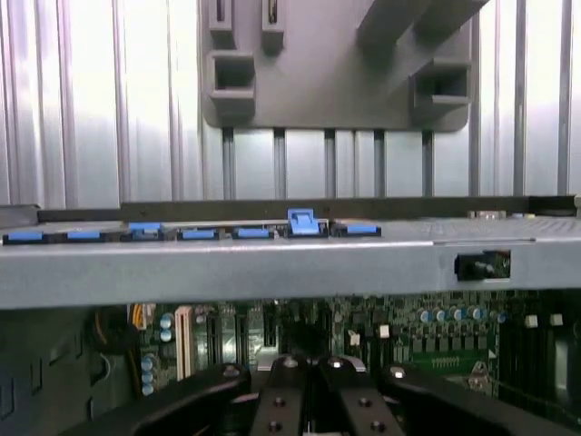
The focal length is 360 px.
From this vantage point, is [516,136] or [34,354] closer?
[34,354]

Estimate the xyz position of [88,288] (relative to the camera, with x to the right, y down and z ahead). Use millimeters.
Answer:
(-61, 20, 108)

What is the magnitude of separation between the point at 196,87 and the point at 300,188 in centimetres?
11.0

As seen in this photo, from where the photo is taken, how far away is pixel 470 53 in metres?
0.285

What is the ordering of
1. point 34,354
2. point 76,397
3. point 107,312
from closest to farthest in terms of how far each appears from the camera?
1. point 34,354
2. point 76,397
3. point 107,312

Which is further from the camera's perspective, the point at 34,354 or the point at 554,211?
the point at 554,211

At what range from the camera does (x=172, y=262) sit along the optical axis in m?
0.110

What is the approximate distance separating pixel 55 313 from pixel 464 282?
0.179 meters

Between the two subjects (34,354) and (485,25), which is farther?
(485,25)

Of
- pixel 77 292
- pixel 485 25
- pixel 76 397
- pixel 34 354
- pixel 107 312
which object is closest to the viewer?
pixel 77 292

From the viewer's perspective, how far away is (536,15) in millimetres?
290

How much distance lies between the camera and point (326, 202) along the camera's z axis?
266 millimetres

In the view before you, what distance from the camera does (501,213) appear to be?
262 mm

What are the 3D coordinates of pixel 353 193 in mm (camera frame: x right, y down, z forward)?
(51, -23, 285)

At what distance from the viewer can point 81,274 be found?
108 millimetres

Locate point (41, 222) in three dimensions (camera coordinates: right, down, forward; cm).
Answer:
(-18.1, 0.1, 25.8)

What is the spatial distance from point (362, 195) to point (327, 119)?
6.6 centimetres

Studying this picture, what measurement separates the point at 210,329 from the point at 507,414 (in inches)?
8.31

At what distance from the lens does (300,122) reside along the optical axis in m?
0.275

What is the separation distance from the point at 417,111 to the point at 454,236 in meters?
0.173

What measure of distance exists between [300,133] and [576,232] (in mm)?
188

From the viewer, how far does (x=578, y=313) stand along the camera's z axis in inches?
10.30

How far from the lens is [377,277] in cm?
11.5
